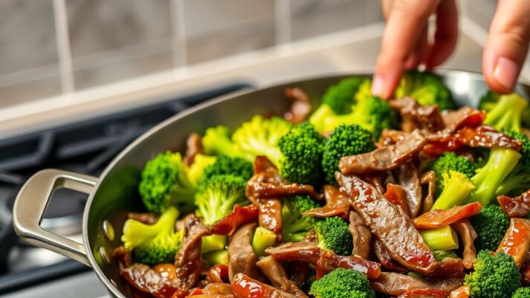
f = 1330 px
In terms of depth, which comes first from the camera: the glossy brown meat slice seen at <389, 225> or the spot at <461, 96>? The glossy brown meat slice seen at <389, 225>
Tell me if the spot at <484, 134> is beyond 700 millimetres from the camera. True or false? True
How much distance separates the camera from the spot at <467, 250>? A rough figure will do. Write numbers in words. Seven hundred eighty-seven millimetres
How far away does the spot at <447, 262> sit from the point where this was shot? A rough figure will do. Write numbers in words. Seven hundred seventy-five millimetres
